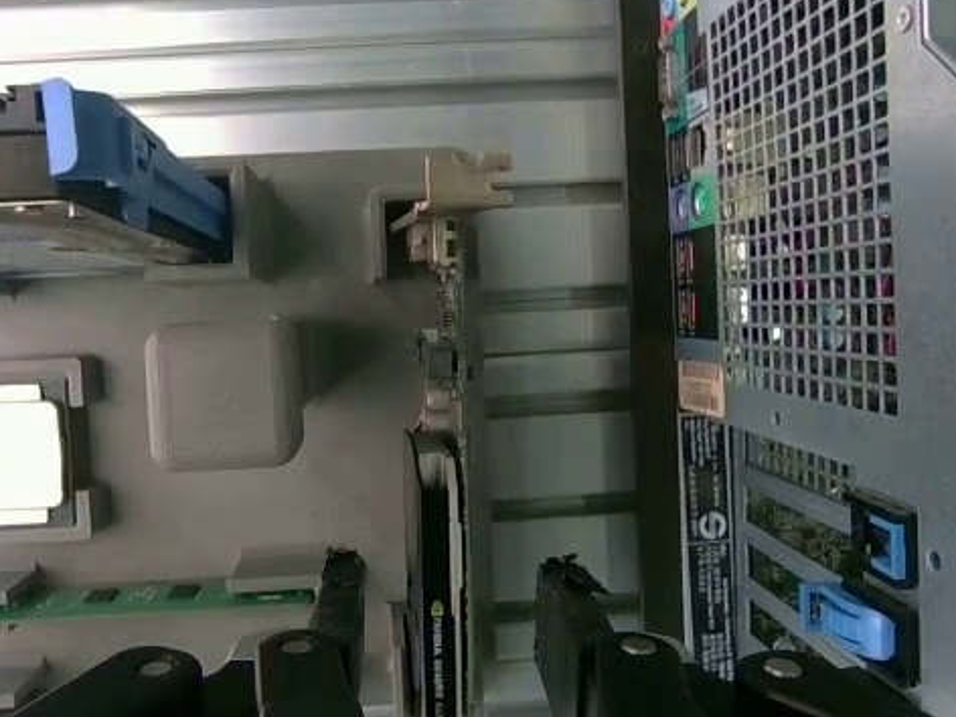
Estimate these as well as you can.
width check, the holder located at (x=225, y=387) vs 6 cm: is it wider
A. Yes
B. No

B

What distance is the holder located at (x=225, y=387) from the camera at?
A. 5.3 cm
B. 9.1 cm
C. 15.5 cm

C

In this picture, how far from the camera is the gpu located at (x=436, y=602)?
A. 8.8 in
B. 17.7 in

A

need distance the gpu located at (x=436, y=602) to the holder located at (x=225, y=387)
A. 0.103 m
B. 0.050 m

A

